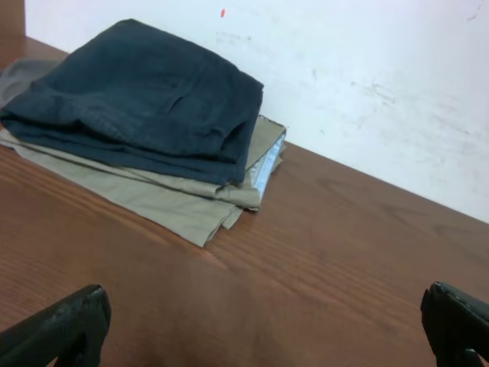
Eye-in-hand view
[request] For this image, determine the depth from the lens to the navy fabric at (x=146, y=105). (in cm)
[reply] 41.0
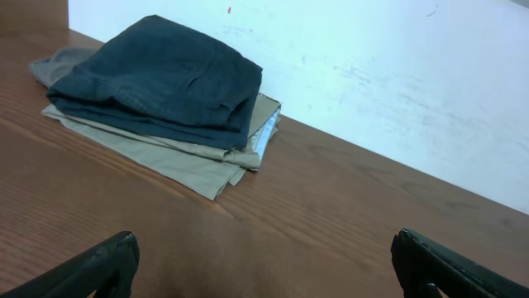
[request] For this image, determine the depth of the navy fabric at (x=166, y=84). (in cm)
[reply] 41.1
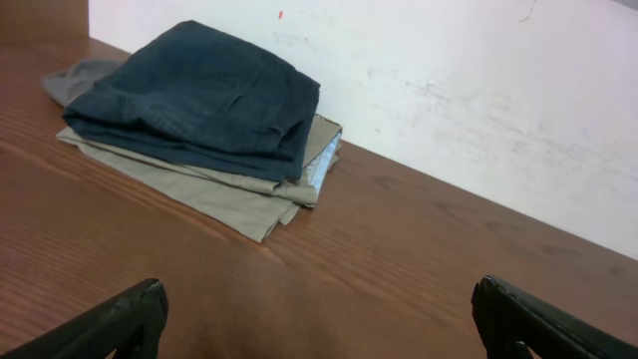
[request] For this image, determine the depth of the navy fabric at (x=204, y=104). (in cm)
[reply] 41.0
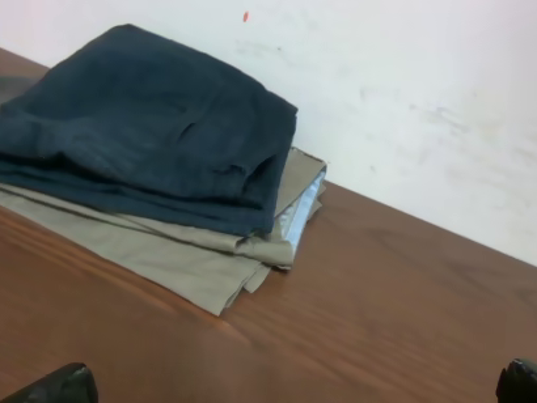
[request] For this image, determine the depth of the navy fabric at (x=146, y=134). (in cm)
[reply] 41.0
